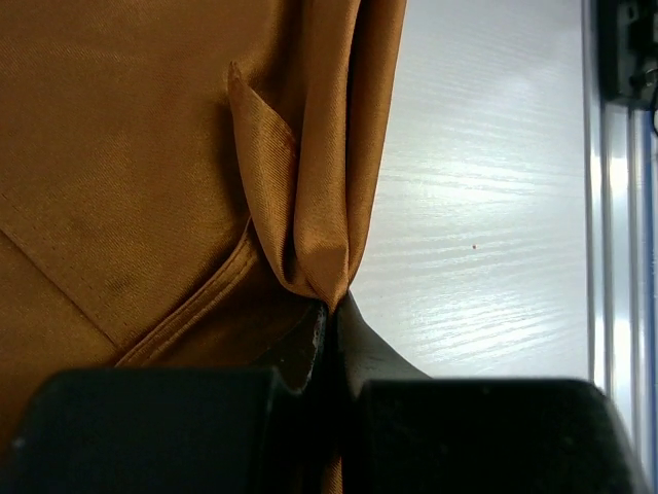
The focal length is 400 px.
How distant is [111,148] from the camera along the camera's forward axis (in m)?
0.118

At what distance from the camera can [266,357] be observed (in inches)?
3.50

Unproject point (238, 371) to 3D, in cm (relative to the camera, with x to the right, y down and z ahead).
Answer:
(-0.9, 1.1, 3.6)

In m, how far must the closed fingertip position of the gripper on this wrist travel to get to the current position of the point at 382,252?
0.033

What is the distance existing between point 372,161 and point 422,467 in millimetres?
123

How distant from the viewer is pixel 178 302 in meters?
0.129

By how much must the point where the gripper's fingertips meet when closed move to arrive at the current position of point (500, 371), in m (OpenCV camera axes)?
(0.085, 0.042, 0.052)

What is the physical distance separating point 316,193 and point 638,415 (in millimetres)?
269

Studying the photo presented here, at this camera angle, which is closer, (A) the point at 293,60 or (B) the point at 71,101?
(B) the point at 71,101

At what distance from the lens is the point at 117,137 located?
11.9cm

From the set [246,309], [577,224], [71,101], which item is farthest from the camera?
[577,224]

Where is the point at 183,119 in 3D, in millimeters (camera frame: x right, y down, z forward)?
(-48, -41, 128)

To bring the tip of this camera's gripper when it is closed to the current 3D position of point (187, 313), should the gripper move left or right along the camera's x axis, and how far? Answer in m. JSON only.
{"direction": "left", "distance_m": 0.046}

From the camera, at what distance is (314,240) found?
0.134 metres

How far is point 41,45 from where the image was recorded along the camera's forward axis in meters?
0.110

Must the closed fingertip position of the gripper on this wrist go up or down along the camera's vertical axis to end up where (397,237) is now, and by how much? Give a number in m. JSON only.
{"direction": "up", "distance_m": 0.024}

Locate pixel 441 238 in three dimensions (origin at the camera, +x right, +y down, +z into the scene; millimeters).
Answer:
(48, -5, 183)

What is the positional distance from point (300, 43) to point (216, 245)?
0.265 feet

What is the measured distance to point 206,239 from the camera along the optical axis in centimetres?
13.3

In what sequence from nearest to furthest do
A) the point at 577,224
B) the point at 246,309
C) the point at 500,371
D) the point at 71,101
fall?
the point at 71,101, the point at 246,309, the point at 500,371, the point at 577,224

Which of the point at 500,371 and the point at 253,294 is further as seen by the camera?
the point at 500,371

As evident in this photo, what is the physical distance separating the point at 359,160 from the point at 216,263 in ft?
0.199

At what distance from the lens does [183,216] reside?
128 millimetres

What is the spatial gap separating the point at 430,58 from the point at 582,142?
0.387 ft

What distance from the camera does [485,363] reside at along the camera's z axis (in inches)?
7.72

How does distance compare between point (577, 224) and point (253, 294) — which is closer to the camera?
point (253, 294)

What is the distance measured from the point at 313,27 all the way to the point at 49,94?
3.44 inches
